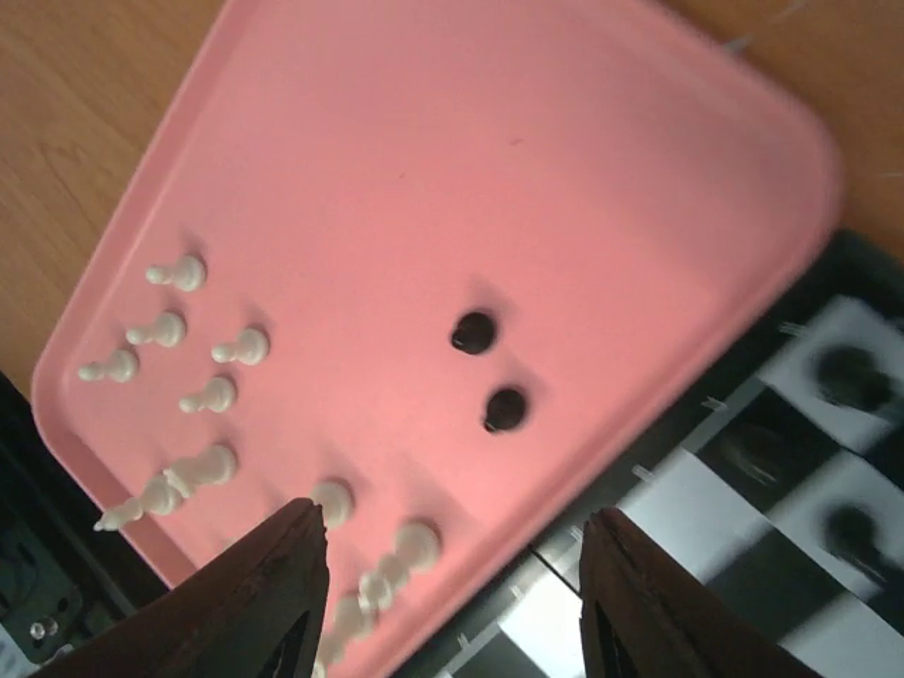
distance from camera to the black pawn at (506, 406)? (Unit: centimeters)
The camera is 20 cm from the black pawn at (506, 406).

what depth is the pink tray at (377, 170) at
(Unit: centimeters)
The pink tray at (377, 170) sits about 21 cm away.

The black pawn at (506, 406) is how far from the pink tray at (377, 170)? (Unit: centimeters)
Best guess: 10 cm.

